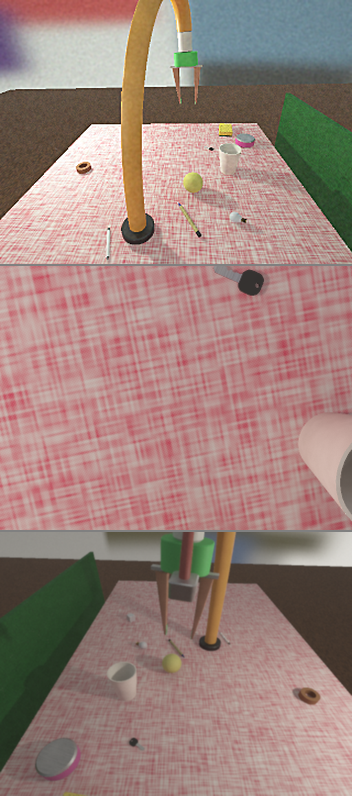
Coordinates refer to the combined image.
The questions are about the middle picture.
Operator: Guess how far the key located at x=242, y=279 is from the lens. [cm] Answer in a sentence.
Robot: Relative to the camera, the key located at x=242, y=279 sits at a depth of 36.5 centimetres.
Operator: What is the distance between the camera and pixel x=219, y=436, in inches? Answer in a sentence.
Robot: Pixel x=219, y=436 appears at a camera distance of 15.3 inches.
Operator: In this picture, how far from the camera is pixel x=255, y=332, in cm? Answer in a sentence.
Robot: The z-distance from the camera to pixel x=255, y=332 is 37.7 centimetres.
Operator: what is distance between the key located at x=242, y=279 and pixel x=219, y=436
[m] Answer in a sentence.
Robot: The direct distance between the key located at x=242, y=279 and pixel x=219, y=436 works out to 0.140 metres.
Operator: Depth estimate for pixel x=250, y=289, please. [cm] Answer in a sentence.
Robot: In this image, the depth of pixel x=250, y=289 is roughly 36.7 centimetres.
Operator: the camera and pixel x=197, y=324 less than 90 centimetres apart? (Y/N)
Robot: Y
